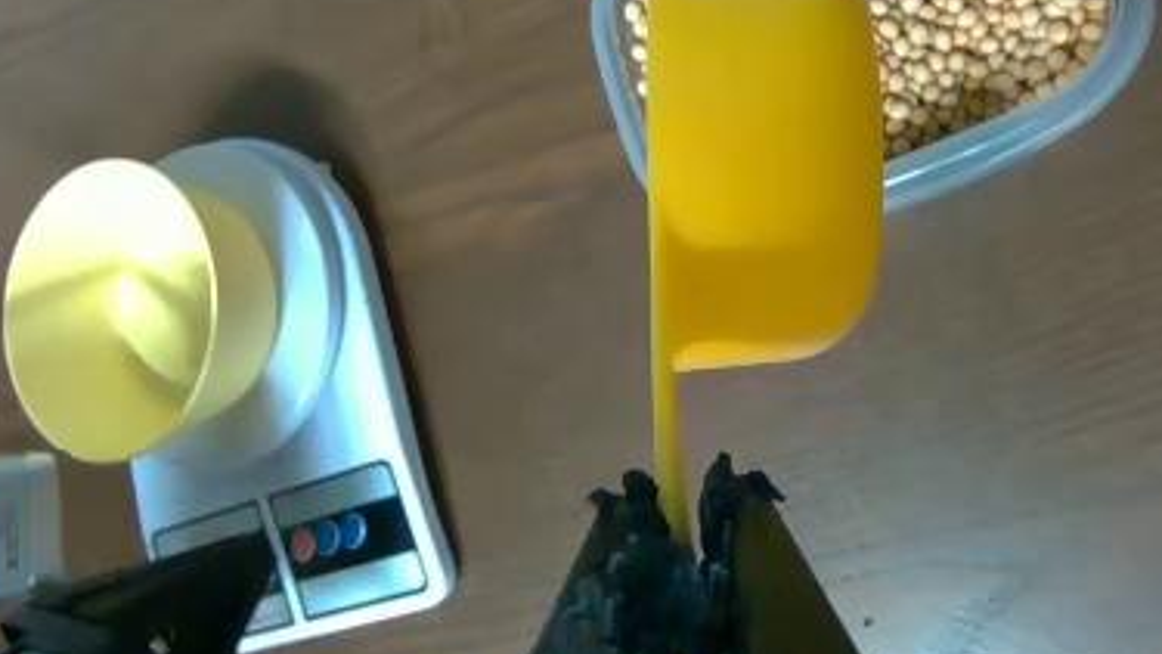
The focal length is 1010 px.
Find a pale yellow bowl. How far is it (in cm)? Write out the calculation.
Location: (140, 280)
Edges: (139, 165), (139, 454)
Span in the image = 454 - 165 = 289 px
Physical span ≈ 11.4 cm
Distance from the camera = focal length · physical span / span in the image = 1010 · 11.4 / 289 = 39.8 cm
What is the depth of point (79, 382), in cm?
42.2
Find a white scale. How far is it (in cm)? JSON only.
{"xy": [299, 466], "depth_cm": 42.3}
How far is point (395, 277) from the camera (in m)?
0.439
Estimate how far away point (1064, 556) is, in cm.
32.5
